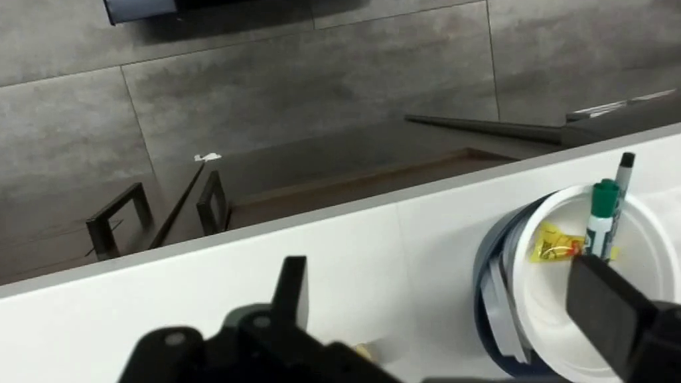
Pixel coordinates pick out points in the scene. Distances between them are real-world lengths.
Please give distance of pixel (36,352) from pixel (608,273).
41.4 cm
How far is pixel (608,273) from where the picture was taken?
13.7 cm
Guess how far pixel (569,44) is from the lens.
131.7 cm
